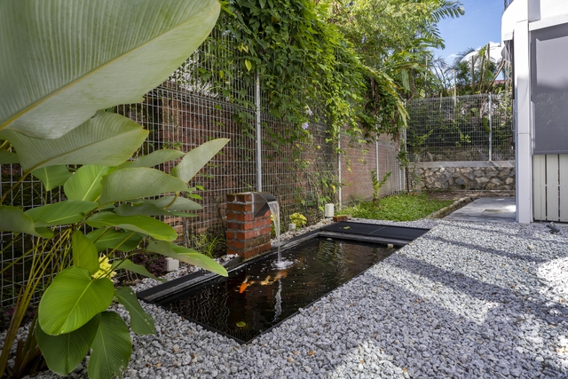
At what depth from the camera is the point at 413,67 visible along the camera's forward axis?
7758 mm

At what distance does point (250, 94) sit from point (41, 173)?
9.23 ft

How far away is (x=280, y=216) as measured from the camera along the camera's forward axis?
4.47 metres

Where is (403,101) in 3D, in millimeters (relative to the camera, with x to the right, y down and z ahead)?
(3296, -2426, 9383)

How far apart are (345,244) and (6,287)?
304cm

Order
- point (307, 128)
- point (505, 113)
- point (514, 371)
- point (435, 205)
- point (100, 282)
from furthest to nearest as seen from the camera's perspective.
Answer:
point (505, 113) > point (435, 205) > point (307, 128) > point (514, 371) > point (100, 282)

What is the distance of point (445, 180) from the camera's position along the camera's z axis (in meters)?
10.8

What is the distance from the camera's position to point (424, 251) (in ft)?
11.1

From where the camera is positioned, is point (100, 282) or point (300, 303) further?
point (300, 303)

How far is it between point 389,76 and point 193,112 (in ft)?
19.8

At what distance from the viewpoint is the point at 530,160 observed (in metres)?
5.00

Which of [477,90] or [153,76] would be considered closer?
[153,76]

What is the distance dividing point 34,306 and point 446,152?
10229 millimetres

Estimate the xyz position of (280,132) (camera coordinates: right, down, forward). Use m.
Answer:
(-0.05, -0.74, 4.40)

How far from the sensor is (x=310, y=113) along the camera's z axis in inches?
192

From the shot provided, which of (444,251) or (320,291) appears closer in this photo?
(320,291)

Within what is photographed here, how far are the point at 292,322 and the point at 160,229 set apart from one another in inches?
46.5

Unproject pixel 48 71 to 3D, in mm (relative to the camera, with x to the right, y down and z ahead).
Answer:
(-391, -196, 564)

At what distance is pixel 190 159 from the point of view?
1.18 m

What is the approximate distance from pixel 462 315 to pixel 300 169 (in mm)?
3201

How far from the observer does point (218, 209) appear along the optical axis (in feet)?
11.5

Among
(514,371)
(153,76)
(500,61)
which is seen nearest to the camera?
(153,76)

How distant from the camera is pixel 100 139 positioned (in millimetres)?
788
